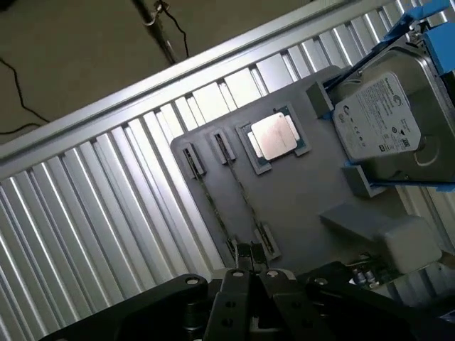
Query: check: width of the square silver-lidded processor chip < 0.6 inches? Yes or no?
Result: no
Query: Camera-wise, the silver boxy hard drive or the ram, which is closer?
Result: silver boxy hard drive
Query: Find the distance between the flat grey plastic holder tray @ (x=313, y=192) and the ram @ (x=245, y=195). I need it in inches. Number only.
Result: 2.9
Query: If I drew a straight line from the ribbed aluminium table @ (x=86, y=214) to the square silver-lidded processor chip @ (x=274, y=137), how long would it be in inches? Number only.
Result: 9.0
